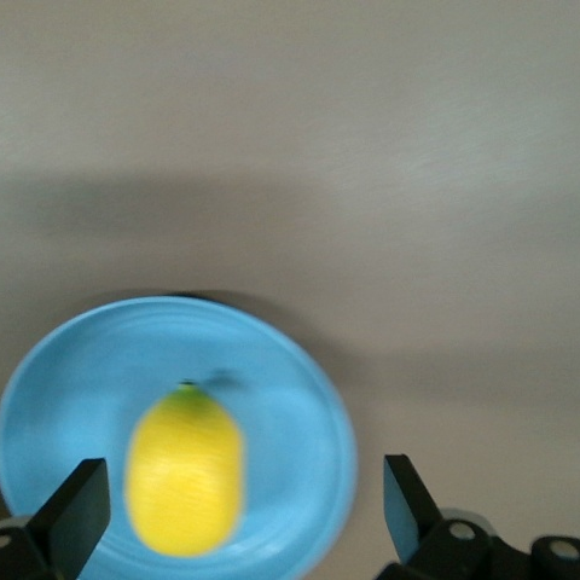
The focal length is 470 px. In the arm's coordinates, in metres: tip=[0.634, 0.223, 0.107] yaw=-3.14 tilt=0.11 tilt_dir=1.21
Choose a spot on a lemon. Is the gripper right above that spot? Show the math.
Lemon: pixel (185, 453)
Where the gripper would land: (263, 362)
Error right in the picture ≈ -0.036 m
Error up in the picture ≈ -0.031 m
Picture right, in the arm's axes = (cos(yaw), sin(yaw)) = (cos(-3.14), sin(-3.14)) = (-1.000, -0.002)
Picture up, in the arm's axes = (-sin(yaw), cos(yaw)) = (0.002, -1.000)
Move = error right · picture right + error up · picture up = -0.036 · (-1.000, -0.002) + (-0.031) · (0.002, -1.000) = (0.036, 0.031) m
New position = tip + move = (0.634, 0.223) + (0.036, 0.031) = (0.670, 0.254) m
Length of the move = √(0.036² + 0.031²) = 0.048 m
Lined up (within 0.02 m)? 0.048 ≥ 0.02, so no
